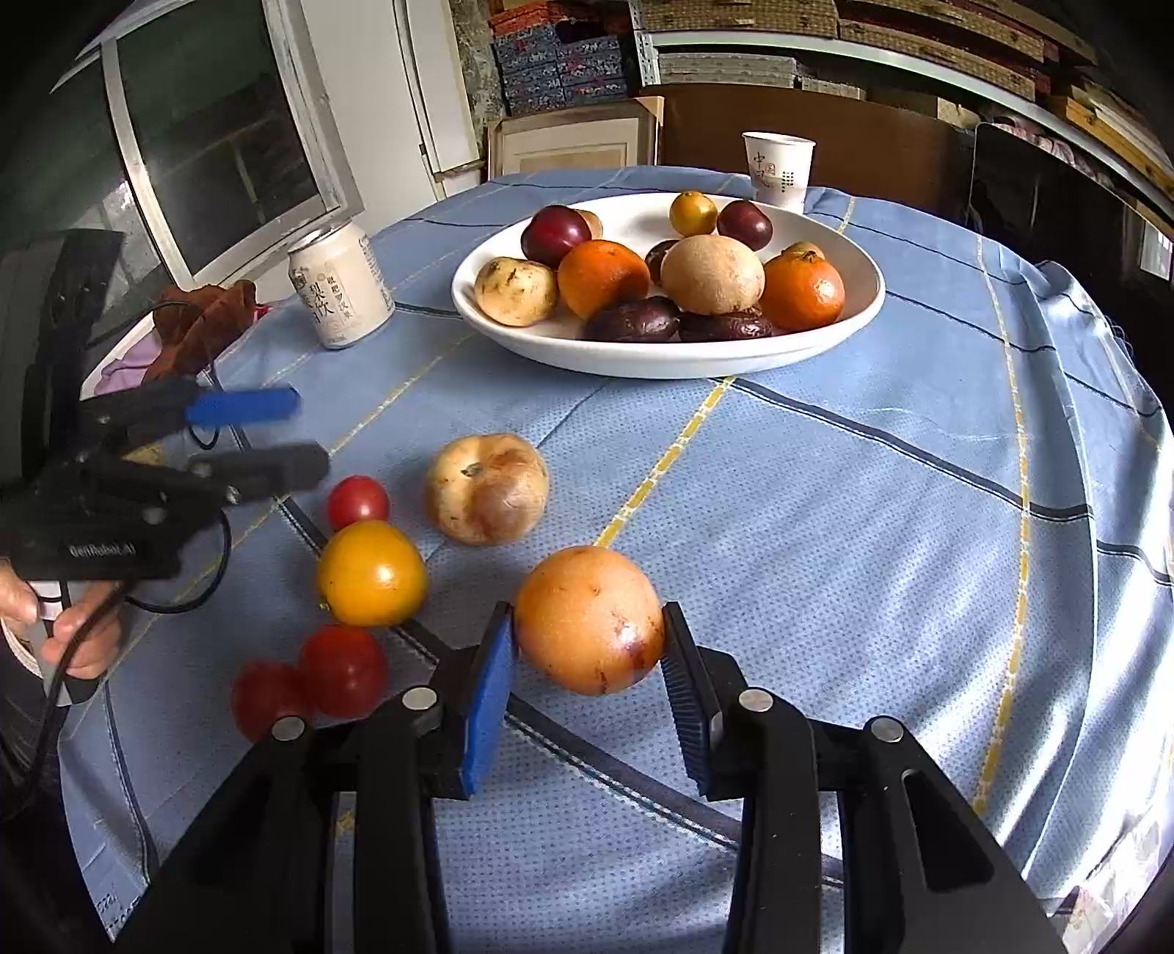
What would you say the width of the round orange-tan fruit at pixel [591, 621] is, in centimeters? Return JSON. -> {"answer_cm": 4.0}
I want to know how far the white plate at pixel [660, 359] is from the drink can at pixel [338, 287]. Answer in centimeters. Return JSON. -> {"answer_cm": 24.0}
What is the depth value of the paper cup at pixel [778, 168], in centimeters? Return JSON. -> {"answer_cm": 31.4}
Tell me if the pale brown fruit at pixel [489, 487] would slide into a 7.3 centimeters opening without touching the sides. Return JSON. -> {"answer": true}
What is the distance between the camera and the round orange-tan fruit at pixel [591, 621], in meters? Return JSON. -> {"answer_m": 0.105}
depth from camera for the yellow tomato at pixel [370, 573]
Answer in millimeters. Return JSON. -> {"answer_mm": 126}
